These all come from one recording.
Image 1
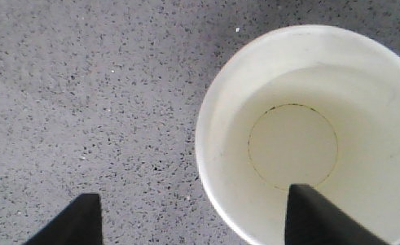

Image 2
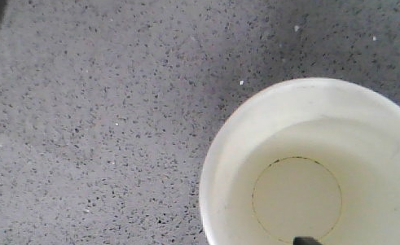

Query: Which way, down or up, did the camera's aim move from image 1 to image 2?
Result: up
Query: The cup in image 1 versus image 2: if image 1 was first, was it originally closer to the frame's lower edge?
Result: no
